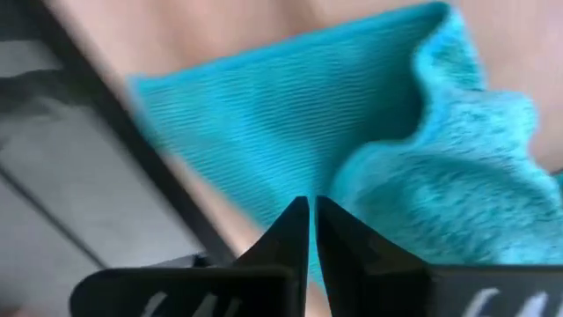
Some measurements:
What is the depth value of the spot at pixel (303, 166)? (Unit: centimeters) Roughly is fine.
Around 13 cm.
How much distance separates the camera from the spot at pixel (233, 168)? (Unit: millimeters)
139 mm or so.
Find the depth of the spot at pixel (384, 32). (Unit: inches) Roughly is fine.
4 in from the camera.
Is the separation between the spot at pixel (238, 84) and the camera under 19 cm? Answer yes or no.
Yes
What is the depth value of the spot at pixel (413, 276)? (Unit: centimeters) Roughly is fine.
It's roughly 4 cm from the lens.
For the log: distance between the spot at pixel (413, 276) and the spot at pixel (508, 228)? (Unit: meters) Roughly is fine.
approx 0.11 m
